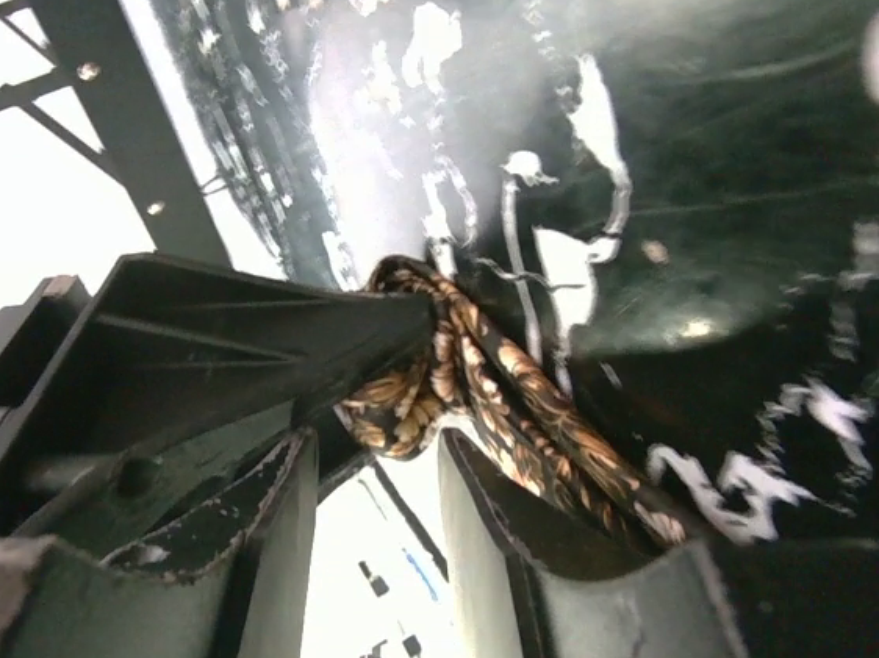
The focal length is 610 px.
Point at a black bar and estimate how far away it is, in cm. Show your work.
Location: (77, 8)
Edge pixels: (98, 133), (160, 101)
Span in pixels = sqrt((160 - 98)**2 + (133 - 101)**2) = 70 px
Real span ~ 4.4 cm
Depth = focal length * real span / span in pixels = 610 * 4.4 / 70 = 38.3 cm
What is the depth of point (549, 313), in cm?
11.4
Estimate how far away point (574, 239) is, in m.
0.096
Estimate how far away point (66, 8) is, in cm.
35.1
